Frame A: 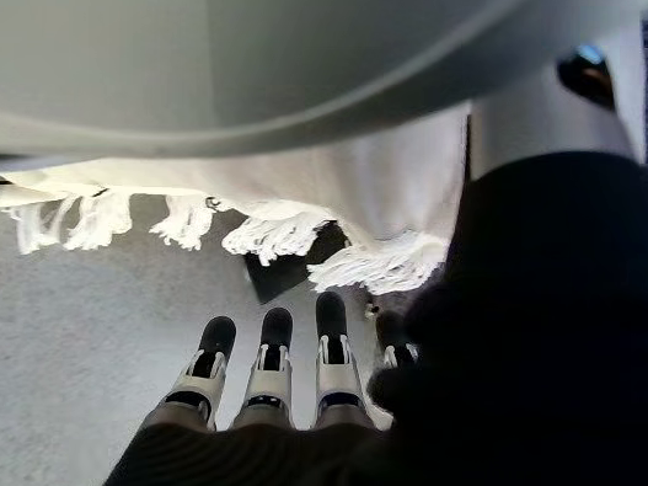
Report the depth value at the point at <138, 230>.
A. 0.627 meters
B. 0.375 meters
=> B.
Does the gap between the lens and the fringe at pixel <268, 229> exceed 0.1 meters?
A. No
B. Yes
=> B.
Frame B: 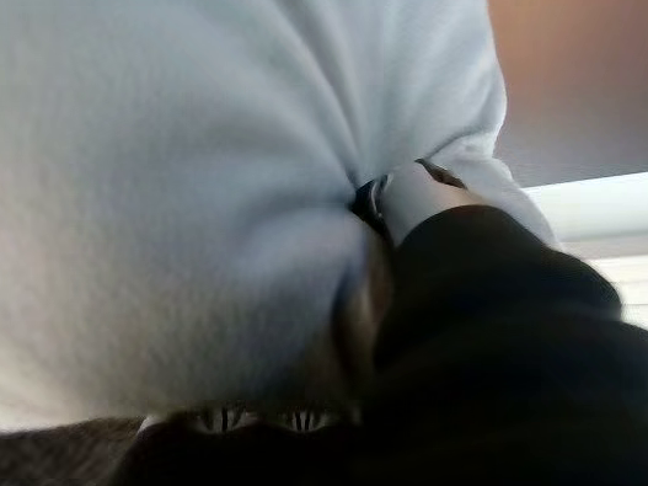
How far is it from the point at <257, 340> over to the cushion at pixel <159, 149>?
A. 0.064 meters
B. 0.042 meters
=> B.
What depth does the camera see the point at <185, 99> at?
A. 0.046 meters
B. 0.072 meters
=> B.
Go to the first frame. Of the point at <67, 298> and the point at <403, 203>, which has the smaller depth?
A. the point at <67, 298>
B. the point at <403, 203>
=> B.
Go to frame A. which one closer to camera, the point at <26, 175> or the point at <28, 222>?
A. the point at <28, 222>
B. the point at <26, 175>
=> B.
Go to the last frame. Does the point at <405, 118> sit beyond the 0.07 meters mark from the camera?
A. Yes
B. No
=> A.
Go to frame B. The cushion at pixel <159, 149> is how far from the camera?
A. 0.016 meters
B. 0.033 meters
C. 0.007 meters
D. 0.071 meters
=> D.
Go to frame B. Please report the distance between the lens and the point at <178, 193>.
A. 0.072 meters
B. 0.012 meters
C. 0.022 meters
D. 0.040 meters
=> A.
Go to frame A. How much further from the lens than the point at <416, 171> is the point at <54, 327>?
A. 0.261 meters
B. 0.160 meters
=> B.
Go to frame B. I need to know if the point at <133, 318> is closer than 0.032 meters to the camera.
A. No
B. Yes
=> A.
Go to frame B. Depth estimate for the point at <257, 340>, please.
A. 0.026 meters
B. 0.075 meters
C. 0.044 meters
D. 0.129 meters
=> B.
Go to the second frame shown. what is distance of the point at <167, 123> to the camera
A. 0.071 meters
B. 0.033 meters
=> A.
